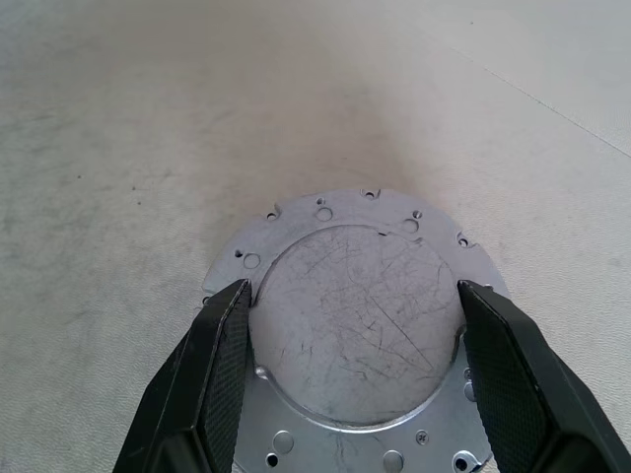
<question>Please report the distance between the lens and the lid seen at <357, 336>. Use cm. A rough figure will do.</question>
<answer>9</answer>
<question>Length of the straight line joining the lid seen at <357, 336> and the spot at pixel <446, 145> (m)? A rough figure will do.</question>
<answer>0.10</answer>
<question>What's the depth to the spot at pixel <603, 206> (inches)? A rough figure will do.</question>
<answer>6</answer>
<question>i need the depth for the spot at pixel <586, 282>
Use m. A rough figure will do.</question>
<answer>0.13</answer>
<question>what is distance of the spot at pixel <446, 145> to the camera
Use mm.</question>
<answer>157</answer>
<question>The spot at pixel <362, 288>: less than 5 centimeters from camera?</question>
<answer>No</answer>
